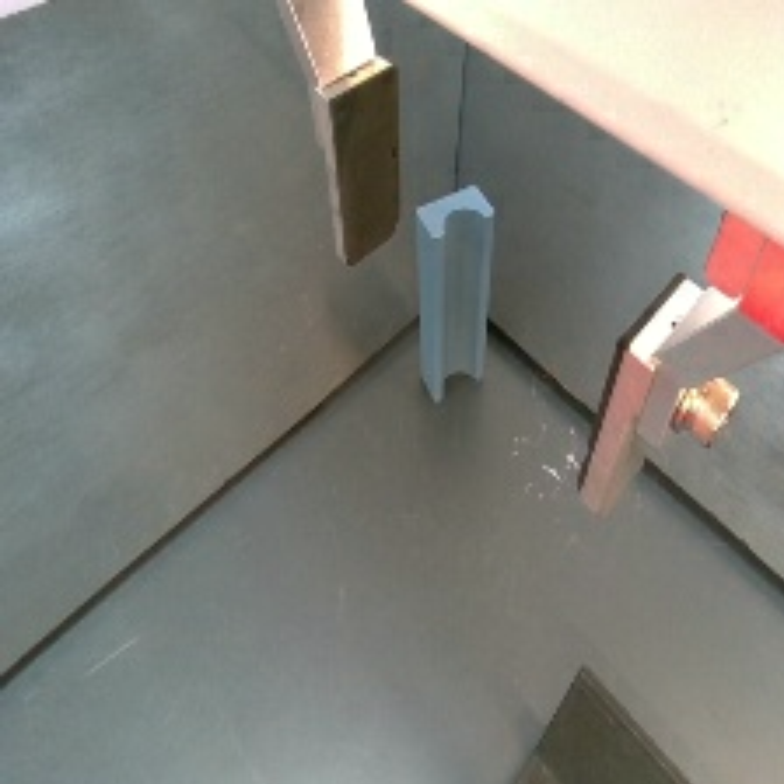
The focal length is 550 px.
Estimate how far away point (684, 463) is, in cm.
32.4
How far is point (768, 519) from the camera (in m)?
0.302
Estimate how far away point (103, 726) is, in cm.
27.4
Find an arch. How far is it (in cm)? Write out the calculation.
Position in the image: (456, 292)
Edges: (421, 294), (488, 294)
Size in the image = 488 − 421 = 67 px
Actual size ≈ 4.1 cm
Depth = focal length × actual size ÷ size in the image = 550 × 4.1 ÷ 67 = 33.7 cm
